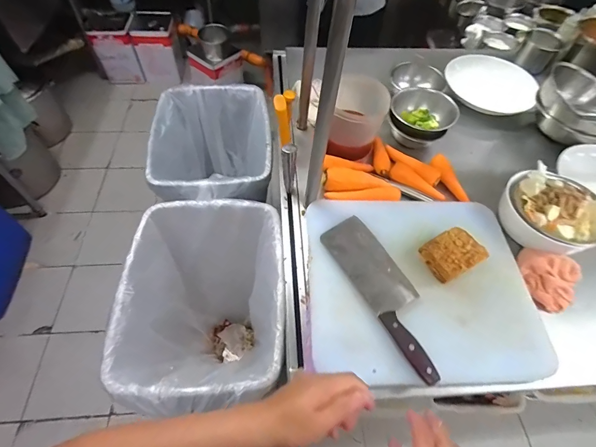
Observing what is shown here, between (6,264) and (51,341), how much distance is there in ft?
1.25

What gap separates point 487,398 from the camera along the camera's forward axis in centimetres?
103.0

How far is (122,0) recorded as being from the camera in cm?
209.9

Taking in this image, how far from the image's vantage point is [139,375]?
72.5cm

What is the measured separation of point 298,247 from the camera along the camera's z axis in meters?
0.64

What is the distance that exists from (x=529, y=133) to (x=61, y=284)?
1827 millimetres

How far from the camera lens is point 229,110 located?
121.5 centimetres

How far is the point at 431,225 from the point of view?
0.65 metres

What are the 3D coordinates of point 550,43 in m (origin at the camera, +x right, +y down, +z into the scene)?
(0.768, -0.548, 0.989)

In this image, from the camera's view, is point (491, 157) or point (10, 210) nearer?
point (491, 157)

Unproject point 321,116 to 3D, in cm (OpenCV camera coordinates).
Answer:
(3.6, -16.3, 49.2)

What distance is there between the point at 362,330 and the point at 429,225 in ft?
0.85

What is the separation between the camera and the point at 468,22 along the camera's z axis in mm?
1220

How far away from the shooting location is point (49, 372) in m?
1.26

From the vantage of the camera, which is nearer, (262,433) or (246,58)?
(262,433)

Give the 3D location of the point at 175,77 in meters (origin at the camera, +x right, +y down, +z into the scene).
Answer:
(-0.851, -1.018, 2.263)

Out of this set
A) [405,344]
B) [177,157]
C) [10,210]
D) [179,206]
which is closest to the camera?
[405,344]

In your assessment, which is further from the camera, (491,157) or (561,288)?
(491,157)

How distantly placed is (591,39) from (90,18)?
2.50m

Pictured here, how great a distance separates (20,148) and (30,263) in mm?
529

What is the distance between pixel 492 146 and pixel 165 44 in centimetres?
200.1

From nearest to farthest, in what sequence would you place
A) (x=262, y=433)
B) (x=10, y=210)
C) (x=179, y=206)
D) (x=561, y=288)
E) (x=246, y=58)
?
(x=262, y=433) < (x=561, y=288) < (x=179, y=206) < (x=10, y=210) < (x=246, y=58)

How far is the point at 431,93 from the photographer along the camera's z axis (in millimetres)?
790
